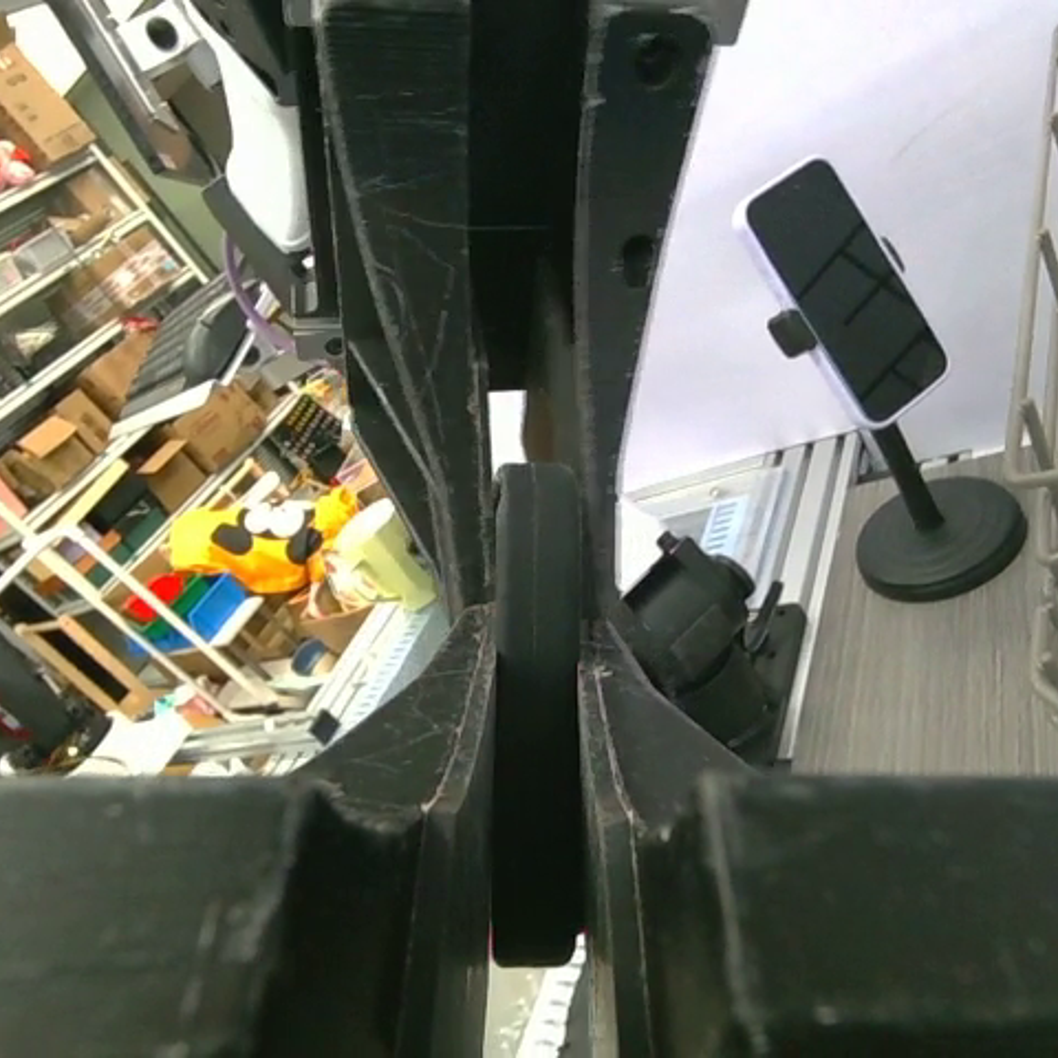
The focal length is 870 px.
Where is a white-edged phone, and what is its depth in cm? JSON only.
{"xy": [821, 254], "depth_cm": 47.9}
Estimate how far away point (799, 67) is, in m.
0.58
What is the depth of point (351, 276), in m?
0.17
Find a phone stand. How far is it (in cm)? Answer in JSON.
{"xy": [937, 541], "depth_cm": 57.8}
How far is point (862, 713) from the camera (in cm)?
52.6
